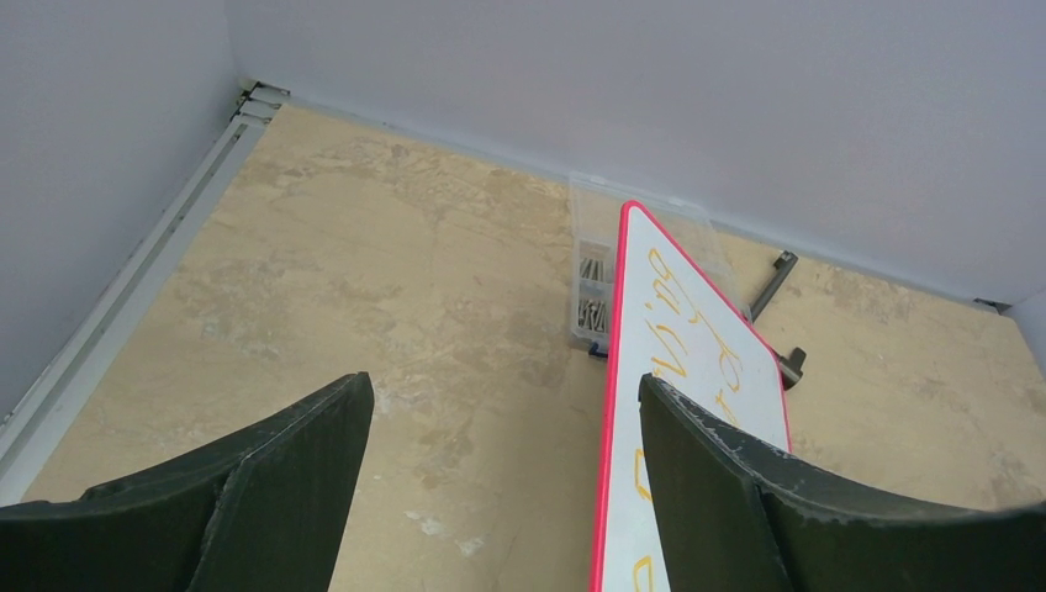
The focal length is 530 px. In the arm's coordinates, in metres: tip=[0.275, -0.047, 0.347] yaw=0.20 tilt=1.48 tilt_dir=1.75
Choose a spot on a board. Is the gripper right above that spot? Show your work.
Board: at (685, 338)
Spot straight below the gripper: (410, 578)
Offset right in the picture ≈ 0.190 m
Offset up in the picture ≈ 0.166 m
Picture right, in the arm's axes = (cos(yaw), sin(yaw)) = (cos(0.20), sin(0.20)) = (0.980, 0.199)
Picture up, in the arm's axes = (-sin(yaw), cos(yaw)) = (-0.199, 0.980)
Move = offset right × picture right + offset up × picture up = 0.190 × (0.980, 0.199) + 0.166 × (-0.199, 0.980) = (0.153, 0.200) m
Goal = tip + move = (0.275, -0.047) + (0.153, 0.200) = (0.428, 0.153) m
Length of the move = √(0.153² + 0.200²) = 0.252 m
Lined up (within 0.02 m)? 0.252 ≥ 0.02, so no
